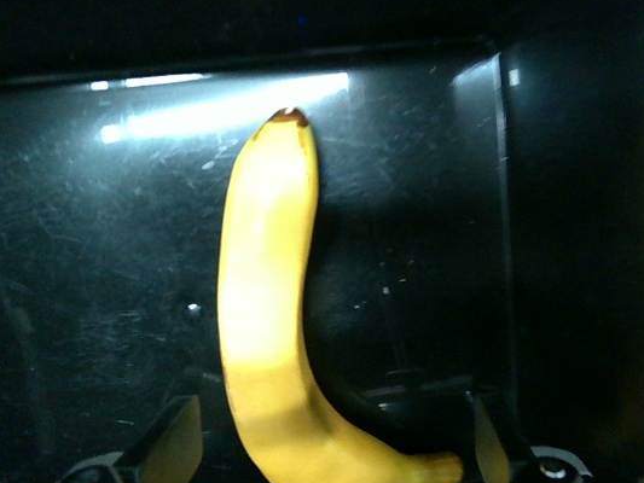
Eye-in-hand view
1. tool tip to the banana at pixel (326, 465), in tool frame
Left 0.8 centimetres, down 4.1 centimetres, forward 3.0 centimetres.
